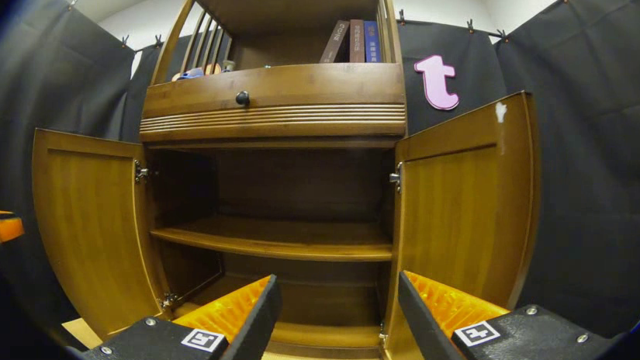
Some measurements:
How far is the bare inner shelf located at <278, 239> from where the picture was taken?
54.5 cm.
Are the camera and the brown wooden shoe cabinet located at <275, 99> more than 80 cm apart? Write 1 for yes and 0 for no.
0
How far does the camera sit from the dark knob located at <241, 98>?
41.5 cm.
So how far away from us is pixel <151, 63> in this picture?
90.5 cm.
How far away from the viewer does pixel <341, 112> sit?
41.4 cm.
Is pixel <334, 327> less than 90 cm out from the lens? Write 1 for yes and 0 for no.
1
